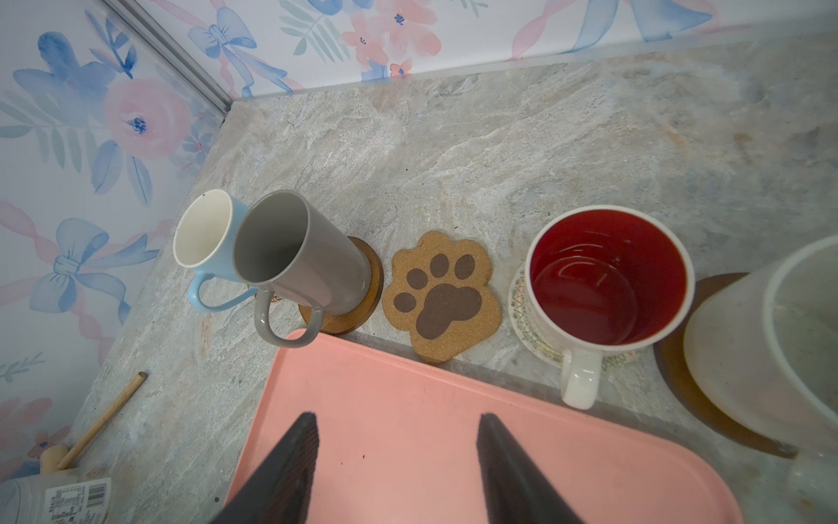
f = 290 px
true width of the paw-shaped coaster at (440, 302) (centimetres) = 11
the red-inside cup at (612, 279) vs the grey cup at (275, 246) farther = grey cup
distance the light blue cup at (207, 228) to the paw-shaped coaster at (440, 302) (centimetres) = 28
the brown round coaster at (670, 359) range from camera (centimetres) = 21
